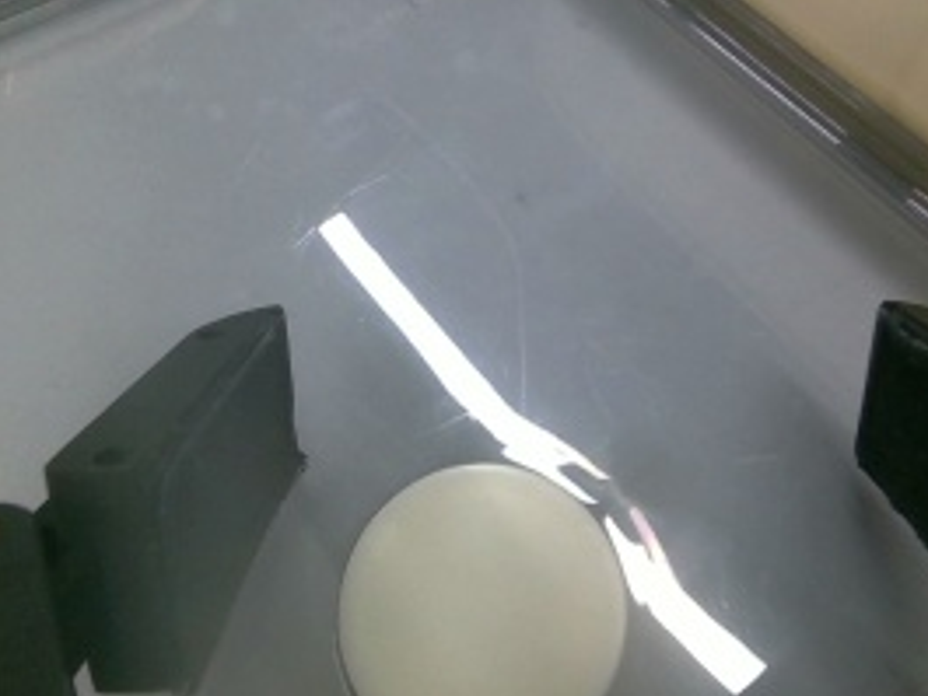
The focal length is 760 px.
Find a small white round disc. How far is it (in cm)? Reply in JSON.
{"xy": [481, 589], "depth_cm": 9.5}
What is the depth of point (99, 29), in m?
0.151
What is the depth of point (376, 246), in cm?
12.5
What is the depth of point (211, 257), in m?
0.125
